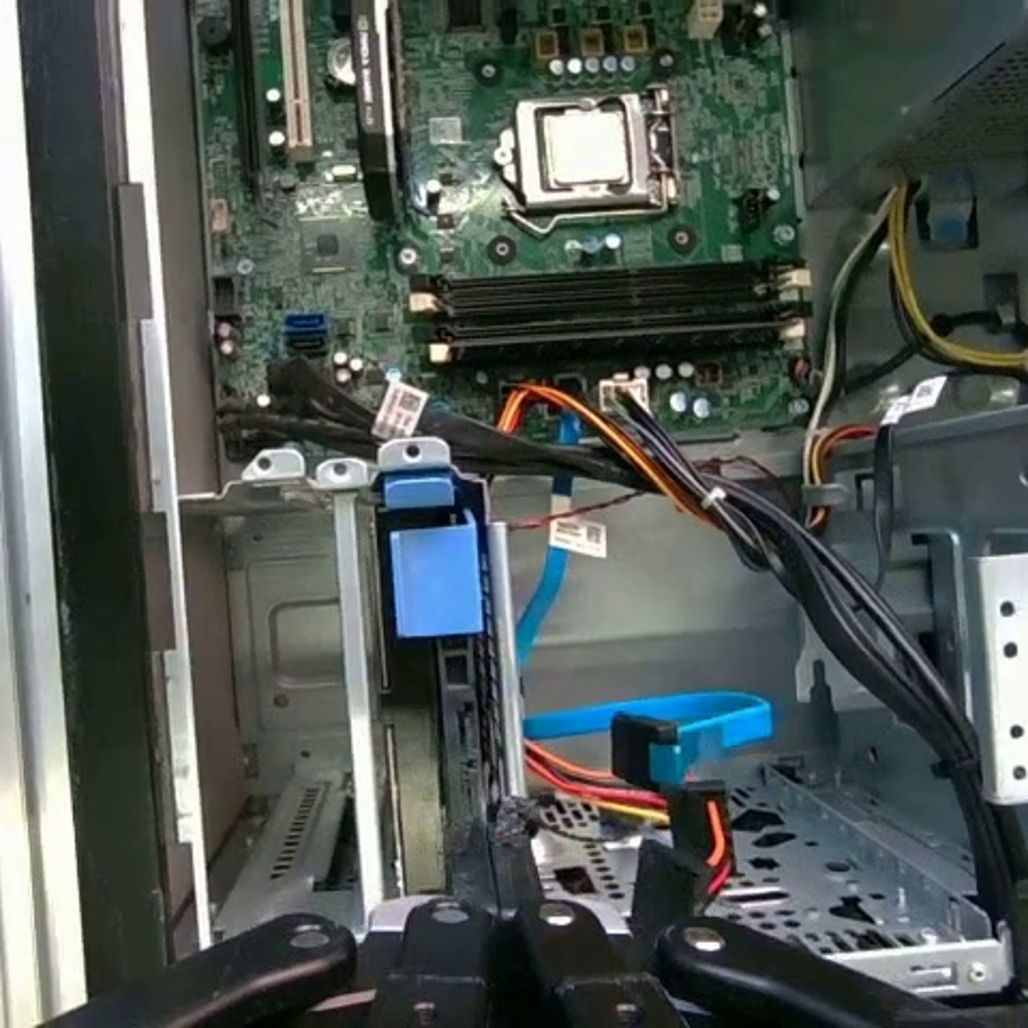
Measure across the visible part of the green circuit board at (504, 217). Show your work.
True size ≈ 24.3 cm
Opposite edges: (208, 217), (799, 217)
Size in pixels = 799 − 208 = 591 px
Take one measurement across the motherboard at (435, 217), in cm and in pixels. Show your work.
True size ≈ 24.4 cm
Opposite edges: (206, 217), (799, 217)
Size in pixels = 799 − 206 = 593 px
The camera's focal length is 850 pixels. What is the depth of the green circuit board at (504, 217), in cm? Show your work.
Depth = focal length × true size ÷ size in pixels = 850 × 24.3 ÷ 591 = 34.9 cm
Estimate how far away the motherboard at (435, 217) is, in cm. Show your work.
Depth = focal length × true size ÷ size in pixels = 850 × 24.4 ÷ 593 = 35.0 cm
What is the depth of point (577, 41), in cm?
34.8
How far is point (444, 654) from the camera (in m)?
0.21
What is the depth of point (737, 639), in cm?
36.7
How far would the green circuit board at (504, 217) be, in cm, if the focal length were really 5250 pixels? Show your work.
Depth = focal length × true size ÷ size in pixels = 5250 × 24.3 ÷ 591 = 215.9 cm
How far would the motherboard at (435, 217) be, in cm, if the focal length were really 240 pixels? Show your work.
Depth = focal length × true size ÷ size in pixels = 240 × 24.4 ÷ 593 = 9.9 cm
